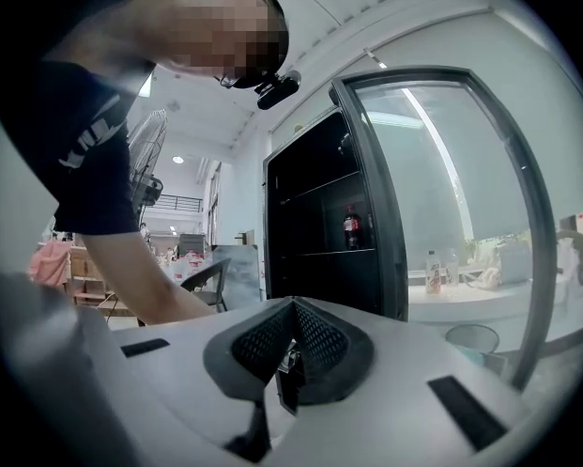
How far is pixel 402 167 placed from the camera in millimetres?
747

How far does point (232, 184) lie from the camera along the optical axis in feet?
9.099

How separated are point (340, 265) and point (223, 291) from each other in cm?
128.0

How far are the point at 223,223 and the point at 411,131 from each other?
3392 mm

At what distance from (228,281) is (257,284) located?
0.348 meters

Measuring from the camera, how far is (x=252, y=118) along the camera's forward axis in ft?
6.953

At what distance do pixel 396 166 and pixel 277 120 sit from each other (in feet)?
6.609

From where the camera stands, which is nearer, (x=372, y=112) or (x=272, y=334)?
(x=272, y=334)

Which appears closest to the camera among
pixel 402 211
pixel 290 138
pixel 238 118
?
pixel 290 138

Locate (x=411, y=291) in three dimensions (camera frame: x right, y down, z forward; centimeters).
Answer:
(74.6, 37.1, 68.6)

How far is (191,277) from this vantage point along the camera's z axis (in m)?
0.748

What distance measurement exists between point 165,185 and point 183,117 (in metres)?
3.641

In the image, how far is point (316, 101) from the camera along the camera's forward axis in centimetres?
133.3

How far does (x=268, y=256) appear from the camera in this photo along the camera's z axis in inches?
18.17

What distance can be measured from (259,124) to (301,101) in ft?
2.908

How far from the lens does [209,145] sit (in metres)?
2.564

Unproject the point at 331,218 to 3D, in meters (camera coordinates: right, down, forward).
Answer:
(0.188, -0.070, 0.640)

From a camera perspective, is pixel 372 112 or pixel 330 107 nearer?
pixel 330 107

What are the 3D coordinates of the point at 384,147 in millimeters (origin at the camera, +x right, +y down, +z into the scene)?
(687, -629, 826)

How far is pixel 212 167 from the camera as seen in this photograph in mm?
4246

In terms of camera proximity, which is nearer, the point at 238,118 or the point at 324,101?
the point at 324,101

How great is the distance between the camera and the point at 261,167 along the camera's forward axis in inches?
76.48

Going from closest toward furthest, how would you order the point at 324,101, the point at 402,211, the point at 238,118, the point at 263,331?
the point at 263,331
the point at 402,211
the point at 324,101
the point at 238,118
